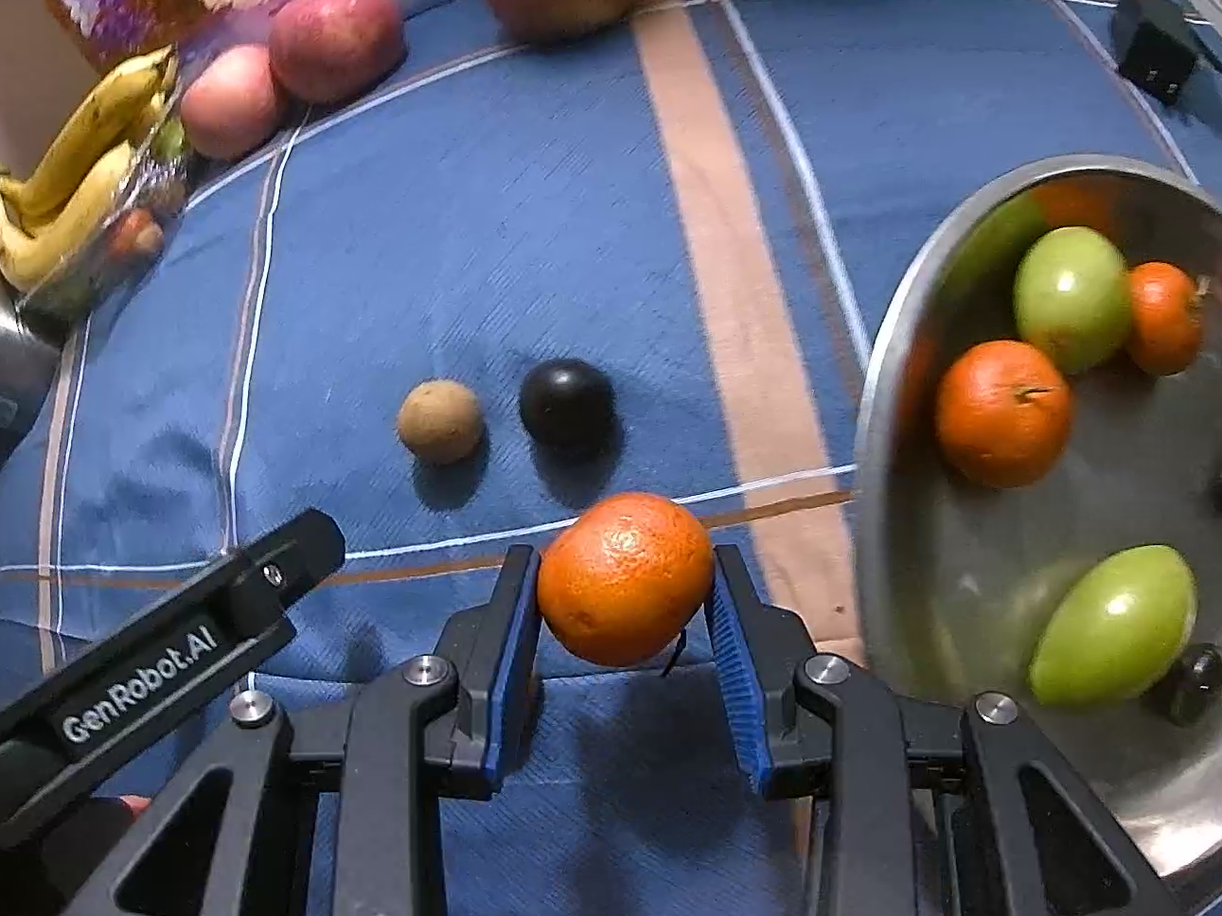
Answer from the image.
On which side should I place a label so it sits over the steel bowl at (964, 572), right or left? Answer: right
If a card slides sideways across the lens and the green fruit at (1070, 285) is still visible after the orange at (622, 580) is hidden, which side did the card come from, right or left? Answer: left
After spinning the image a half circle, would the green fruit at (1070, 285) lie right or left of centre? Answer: left
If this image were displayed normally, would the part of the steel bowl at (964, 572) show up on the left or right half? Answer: right
